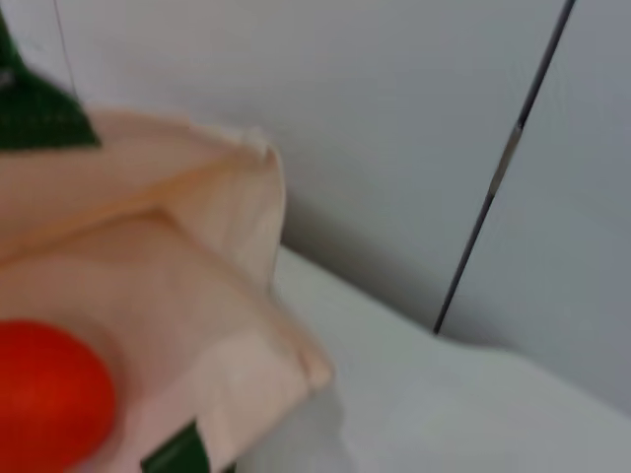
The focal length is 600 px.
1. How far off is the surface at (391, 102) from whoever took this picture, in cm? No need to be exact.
35 centimetres
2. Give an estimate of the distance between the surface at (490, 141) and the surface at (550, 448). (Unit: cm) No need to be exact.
18 centimetres
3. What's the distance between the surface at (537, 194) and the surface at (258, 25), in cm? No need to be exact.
20 centimetres
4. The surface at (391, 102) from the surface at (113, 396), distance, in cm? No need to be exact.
23 centimetres
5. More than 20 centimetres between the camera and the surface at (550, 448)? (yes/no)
yes
